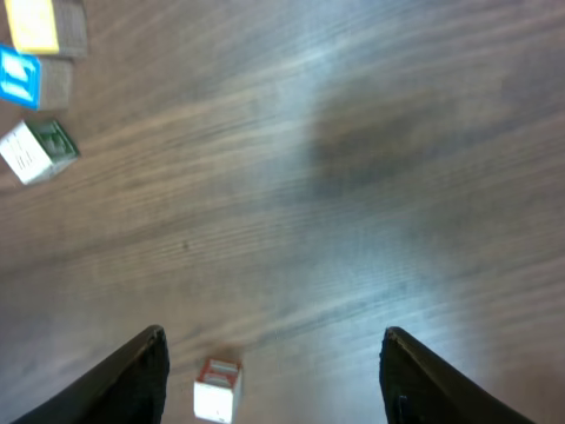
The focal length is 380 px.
Operator: State whether the yellow block appears left or right of the gripper.
Robot: left
Operator: Which direction, up or down in its own view, must the hand go to point right at the yellow block?
Robot: up
Operator: How far to go forward till I'm level with the yellow block (centimeters)?
Robot: approximately 17.4 cm
